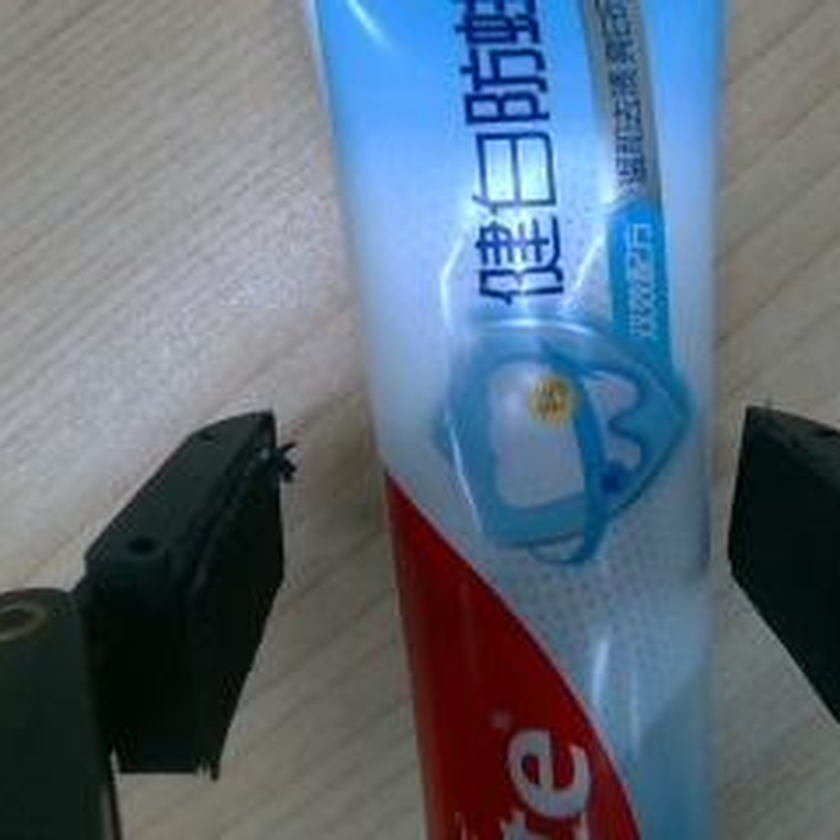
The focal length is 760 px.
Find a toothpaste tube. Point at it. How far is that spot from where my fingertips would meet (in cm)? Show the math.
Where the fingertips would meet: pixel (499, 463), depth ≈ 11.2 cm
Toothpaste tube: pixel (519, 110), depth ≈ 8.3 cm
Forward = object depth - fingertip depth = 8.3 - 11.2 = -2.9 cm
Right of the fingertips ≈ 0.0 cm
Down from the fingertips ≈ -4.1 cm
Distance = √(forward² + right² + down²) = √((-2.9)² + 0.0² + (-4.1)²) = 5.0 cm
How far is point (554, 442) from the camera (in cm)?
8.6
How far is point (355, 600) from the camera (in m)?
0.120
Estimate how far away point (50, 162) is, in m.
0.111
